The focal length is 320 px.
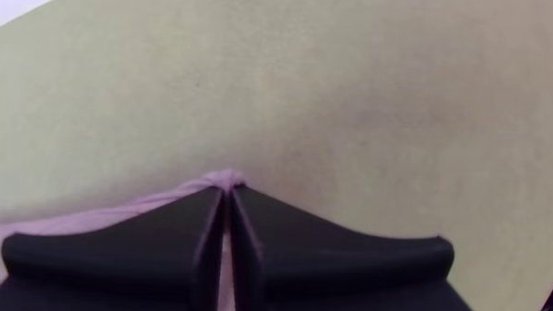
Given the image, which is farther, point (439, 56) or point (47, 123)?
point (47, 123)

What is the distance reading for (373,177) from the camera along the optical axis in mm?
156

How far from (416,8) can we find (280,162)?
0.390ft

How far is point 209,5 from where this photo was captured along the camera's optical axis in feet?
0.571

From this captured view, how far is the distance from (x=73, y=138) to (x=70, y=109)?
21 mm

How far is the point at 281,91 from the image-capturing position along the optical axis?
16.5 centimetres

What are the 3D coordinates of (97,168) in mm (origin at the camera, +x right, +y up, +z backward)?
(-107, -10, -171)

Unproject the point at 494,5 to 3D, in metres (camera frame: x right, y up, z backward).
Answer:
(0.147, 0.088, -0.155)

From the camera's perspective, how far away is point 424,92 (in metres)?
0.157

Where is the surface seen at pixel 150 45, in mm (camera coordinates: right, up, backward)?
(-76, 66, -176)

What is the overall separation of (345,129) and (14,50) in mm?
265

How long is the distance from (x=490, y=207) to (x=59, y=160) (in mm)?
262

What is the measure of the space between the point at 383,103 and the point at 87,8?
0.686 ft

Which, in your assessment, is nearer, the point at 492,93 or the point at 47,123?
the point at 492,93

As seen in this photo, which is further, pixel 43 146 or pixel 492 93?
pixel 43 146

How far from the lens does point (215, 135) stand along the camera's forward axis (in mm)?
166

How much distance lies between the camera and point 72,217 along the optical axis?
0.492 ft

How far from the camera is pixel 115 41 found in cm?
17.9

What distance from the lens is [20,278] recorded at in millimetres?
35

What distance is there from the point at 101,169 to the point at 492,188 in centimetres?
22.5

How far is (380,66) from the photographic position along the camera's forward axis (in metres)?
0.160
